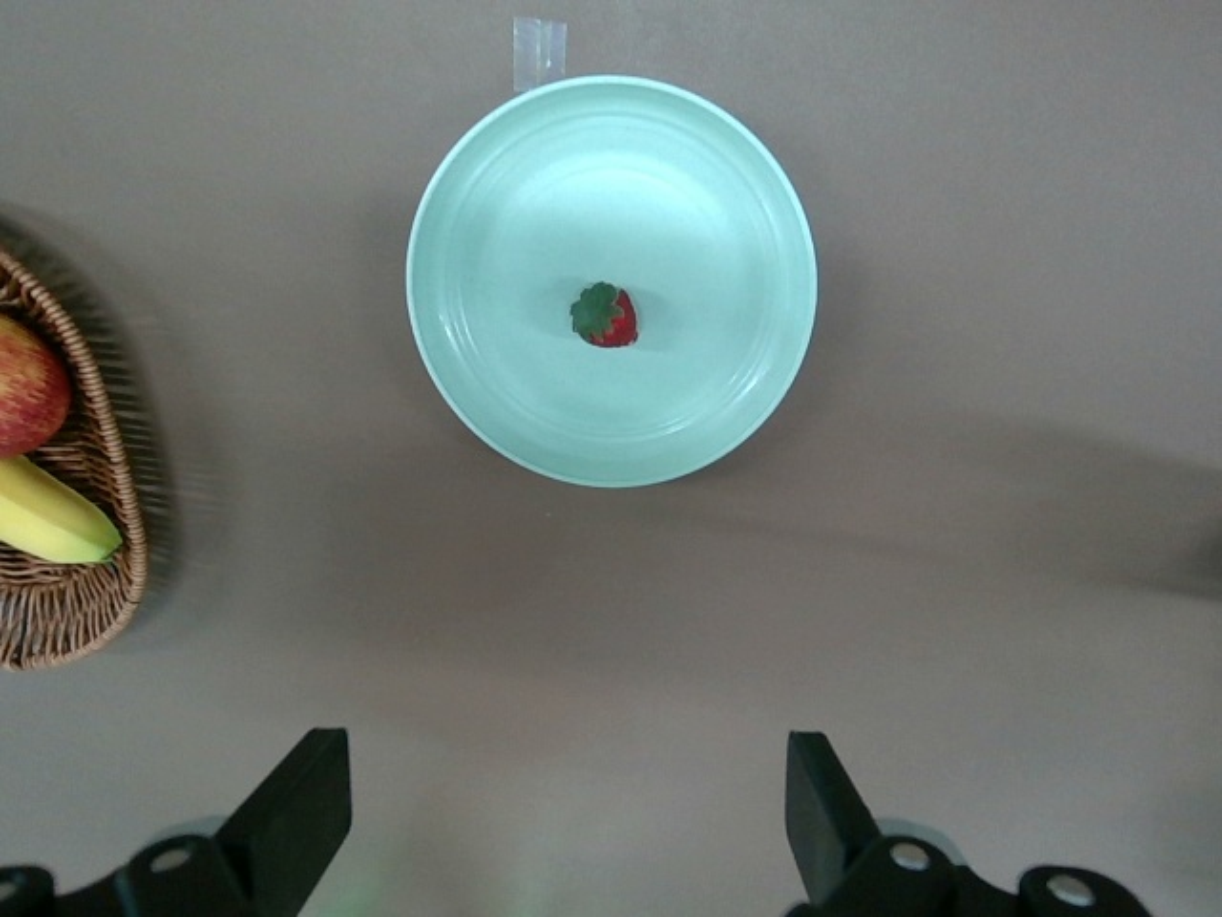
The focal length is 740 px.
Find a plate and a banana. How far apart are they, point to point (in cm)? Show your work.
Plate: pixel (518, 228), depth ≈ 36.0 cm
Banana: pixel (50, 516), depth ≈ 38.9 cm
Gap in the image plane ≈ 29.0 cm
Depth gap = 38.9 - 36.0 = 2.9 cm
Straight-line distance = √(gap in the image plane² + depth gap²) = √(29.0² + 2.9²) = 29.1 cm
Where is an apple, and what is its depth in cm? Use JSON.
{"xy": [23, 384], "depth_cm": 34.9}
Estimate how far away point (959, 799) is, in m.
0.526
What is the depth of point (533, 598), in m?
0.459
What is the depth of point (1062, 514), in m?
0.430
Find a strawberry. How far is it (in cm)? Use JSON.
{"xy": [606, 318], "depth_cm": 35.5}
